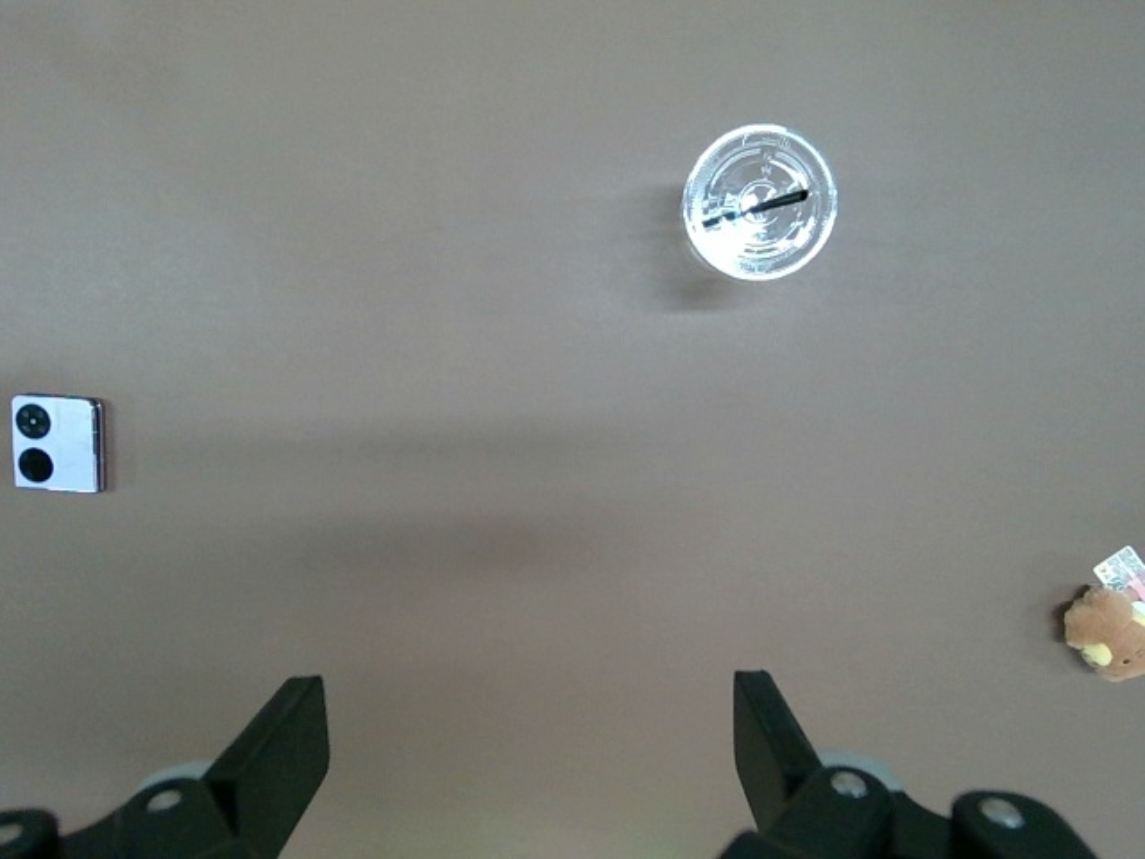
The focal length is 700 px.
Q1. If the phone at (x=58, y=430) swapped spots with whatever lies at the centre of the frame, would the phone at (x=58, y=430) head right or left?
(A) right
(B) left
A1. (A)

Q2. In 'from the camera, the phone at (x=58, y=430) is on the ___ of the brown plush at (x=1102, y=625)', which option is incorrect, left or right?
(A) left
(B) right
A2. (B)

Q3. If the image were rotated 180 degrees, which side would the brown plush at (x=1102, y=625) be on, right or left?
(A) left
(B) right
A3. (A)

